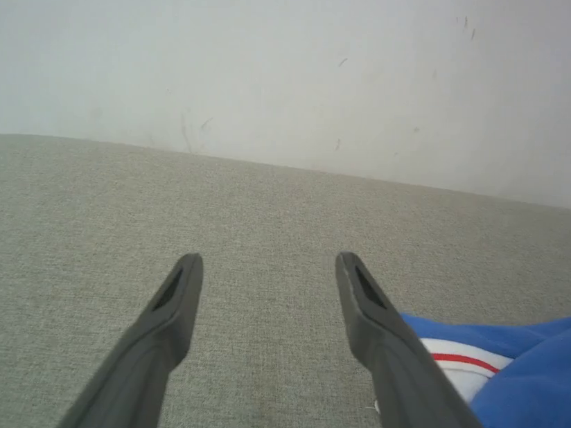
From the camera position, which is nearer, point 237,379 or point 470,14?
point 237,379

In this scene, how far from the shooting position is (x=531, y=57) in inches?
20.56

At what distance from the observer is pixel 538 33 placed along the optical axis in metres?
0.503

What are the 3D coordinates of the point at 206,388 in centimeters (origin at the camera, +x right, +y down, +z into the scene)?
(-4.6, 10.2, 19.9)

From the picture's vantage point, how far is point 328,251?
31.1 cm

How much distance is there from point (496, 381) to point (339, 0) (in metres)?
0.488

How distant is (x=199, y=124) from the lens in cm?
58.2

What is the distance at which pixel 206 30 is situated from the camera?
497 millimetres

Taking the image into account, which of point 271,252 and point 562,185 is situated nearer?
point 271,252

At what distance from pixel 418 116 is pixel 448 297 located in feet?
1.256

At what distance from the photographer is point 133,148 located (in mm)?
462

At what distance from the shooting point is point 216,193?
0.371m

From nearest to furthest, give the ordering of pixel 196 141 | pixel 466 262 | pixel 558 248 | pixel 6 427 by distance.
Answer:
1. pixel 6 427
2. pixel 466 262
3. pixel 558 248
4. pixel 196 141

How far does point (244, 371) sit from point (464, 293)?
7.86 inches

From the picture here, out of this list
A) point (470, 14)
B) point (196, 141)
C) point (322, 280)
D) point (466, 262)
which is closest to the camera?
point (322, 280)

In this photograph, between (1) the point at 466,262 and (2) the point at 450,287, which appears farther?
(1) the point at 466,262

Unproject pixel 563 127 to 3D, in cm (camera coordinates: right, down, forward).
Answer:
(48.7, -15.3, 59.1)

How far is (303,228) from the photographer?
13.27 inches

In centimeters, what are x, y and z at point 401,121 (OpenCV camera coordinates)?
(19.6, -15.7, 58.2)

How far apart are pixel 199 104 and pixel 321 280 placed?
40.6cm

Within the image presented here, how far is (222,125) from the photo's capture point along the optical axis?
58.4cm

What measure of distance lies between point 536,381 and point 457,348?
4.4cm

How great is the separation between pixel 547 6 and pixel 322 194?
44.4cm
